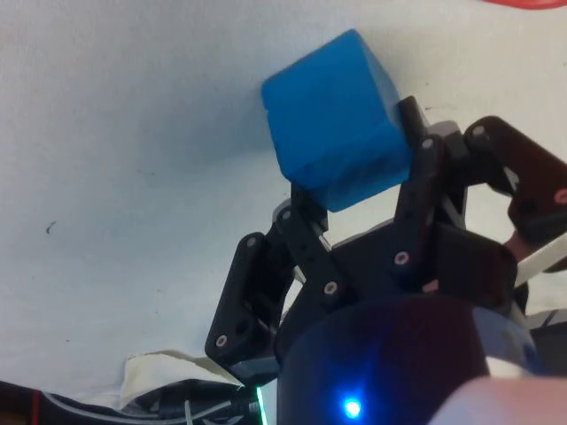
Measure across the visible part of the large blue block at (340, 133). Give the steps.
Real size ≈ 6.5 cm
Endpoints: (304, 56), (370, 197)
Size in pixels = sqrt((370 - 304)^2 + (197 - 56)^2) = 156 px
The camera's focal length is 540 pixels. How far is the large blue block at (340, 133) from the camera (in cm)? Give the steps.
Distance from the camera = focal length * real size / size in pixels = 540 * 6.5 / 156 = 22.5 cm
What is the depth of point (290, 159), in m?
0.214
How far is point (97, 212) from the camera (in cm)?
31.6
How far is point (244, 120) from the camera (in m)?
0.264
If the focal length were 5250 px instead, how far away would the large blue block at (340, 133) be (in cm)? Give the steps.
Distance from the camera = focal length * real size / size in pixels = 5250 * 6.5 / 156 = 218.8 cm
